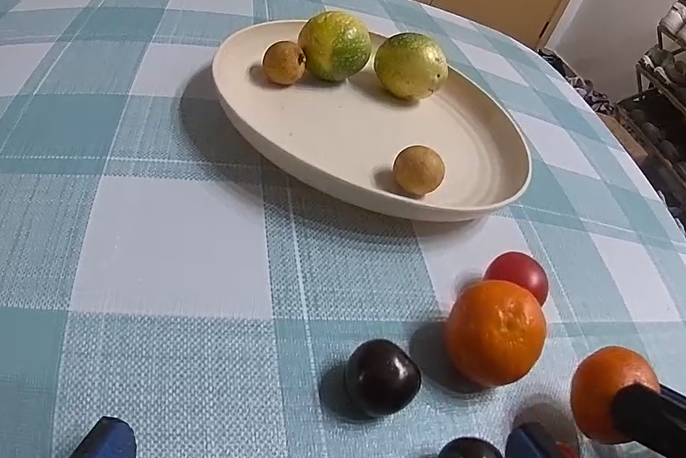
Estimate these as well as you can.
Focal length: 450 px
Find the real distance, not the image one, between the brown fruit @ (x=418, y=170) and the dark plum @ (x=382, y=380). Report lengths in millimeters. Approximately 114 millimeters.
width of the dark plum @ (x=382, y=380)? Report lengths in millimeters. Approximately 25 millimeters.
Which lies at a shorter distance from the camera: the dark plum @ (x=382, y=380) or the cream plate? The dark plum.
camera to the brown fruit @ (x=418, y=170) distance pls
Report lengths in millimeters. Approximately 209 millimeters.
